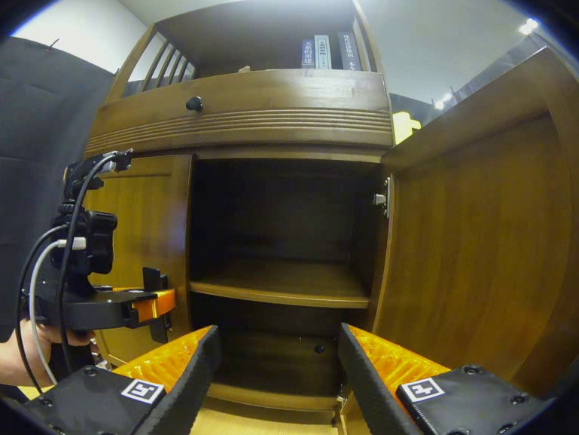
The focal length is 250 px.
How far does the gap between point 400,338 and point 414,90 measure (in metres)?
1.248

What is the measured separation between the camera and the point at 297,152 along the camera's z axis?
320 millimetres

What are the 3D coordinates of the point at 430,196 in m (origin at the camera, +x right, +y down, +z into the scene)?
(0.134, -0.024, 0.201)

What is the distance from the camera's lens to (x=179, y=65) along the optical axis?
1.867 feet

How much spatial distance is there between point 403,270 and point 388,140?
19.8cm

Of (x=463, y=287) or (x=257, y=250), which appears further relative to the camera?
(x=257, y=250)

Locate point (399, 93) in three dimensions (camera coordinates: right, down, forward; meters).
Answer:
(0.543, -0.695, 0.947)

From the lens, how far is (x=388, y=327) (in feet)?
0.827

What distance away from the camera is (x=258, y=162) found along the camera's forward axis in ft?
1.158

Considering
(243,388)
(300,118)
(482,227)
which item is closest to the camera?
(482,227)

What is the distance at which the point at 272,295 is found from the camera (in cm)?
32.2

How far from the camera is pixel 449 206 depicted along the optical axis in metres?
0.170

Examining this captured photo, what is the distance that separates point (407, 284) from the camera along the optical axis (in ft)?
0.753

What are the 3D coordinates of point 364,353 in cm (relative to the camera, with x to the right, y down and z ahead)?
(4.0, 7.8, 10.2)

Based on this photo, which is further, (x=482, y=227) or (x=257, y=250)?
(x=257, y=250)

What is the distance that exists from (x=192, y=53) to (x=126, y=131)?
436 mm

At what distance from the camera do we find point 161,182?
1.058 ft

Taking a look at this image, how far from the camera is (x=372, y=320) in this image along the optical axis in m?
0.292

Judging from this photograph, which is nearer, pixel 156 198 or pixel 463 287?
pixel 463 287

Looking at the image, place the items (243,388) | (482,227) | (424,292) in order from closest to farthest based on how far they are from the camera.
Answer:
(482,227) → (424,292) → (243,388)

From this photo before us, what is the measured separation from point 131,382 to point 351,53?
62.0 cm

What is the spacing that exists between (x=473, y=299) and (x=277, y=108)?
33.8 cm

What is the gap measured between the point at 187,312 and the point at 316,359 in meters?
0.453
